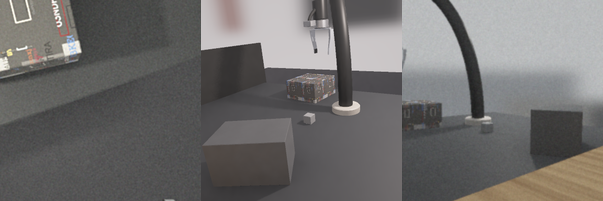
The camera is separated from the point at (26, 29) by 18.7 cm.
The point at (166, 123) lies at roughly 115.0 cm from the camera.
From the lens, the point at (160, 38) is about 27.9 cm away.
